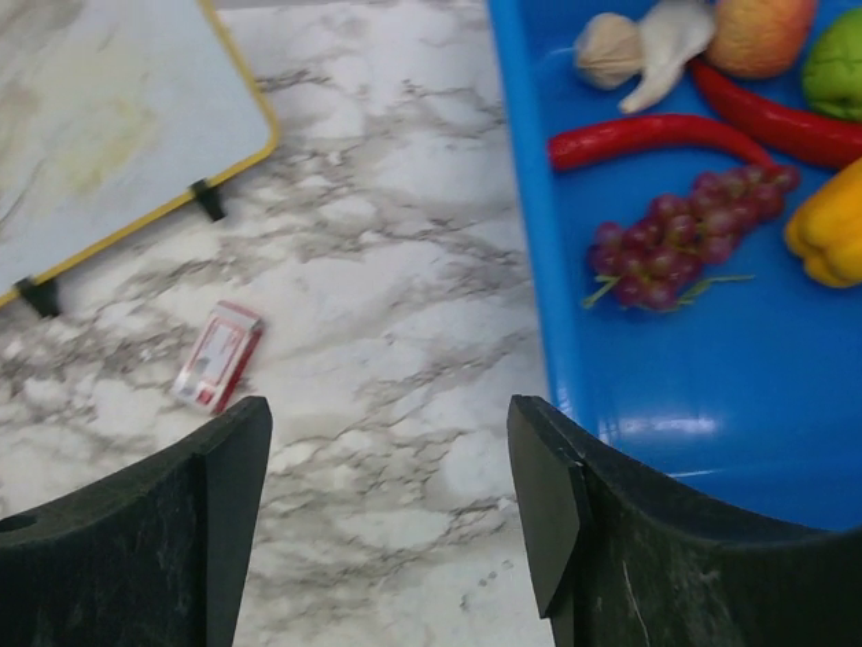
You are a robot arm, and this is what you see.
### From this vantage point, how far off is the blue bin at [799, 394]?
366 millimetres

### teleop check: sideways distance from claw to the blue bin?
246 millimetres to the right

